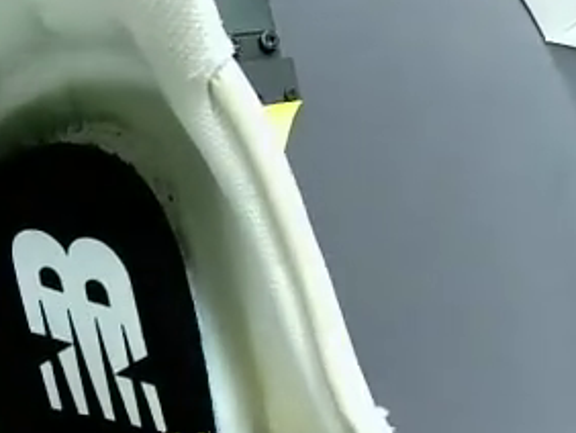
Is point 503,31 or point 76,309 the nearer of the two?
point 76,309

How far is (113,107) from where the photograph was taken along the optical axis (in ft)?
0.27

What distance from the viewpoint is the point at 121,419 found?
91mm

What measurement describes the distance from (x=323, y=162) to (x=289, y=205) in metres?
0.11

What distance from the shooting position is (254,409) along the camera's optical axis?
9.5cm

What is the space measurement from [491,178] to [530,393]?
0.361 ft

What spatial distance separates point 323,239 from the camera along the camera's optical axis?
0.16 m

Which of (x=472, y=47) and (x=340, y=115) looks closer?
(x=340, y=115)

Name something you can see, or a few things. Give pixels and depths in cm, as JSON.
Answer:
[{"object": "black insole", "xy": [92, 289], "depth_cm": 9.2}]

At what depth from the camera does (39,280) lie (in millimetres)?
85

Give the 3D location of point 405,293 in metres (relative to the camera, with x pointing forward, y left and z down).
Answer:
(0.169, -0.049, 0.029)

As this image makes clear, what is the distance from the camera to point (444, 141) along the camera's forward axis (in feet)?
0.63

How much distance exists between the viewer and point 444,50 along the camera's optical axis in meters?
0.21

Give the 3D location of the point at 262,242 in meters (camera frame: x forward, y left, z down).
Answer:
(0.066, 0.004, 0.004)

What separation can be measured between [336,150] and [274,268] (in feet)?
0.37

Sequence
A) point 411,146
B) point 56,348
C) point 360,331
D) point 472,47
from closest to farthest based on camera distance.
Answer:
point 56,348 → point 360,331 → point 411,146 → point 472,47

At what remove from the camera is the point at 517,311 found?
191 millimetres

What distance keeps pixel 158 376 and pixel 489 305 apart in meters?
0.15
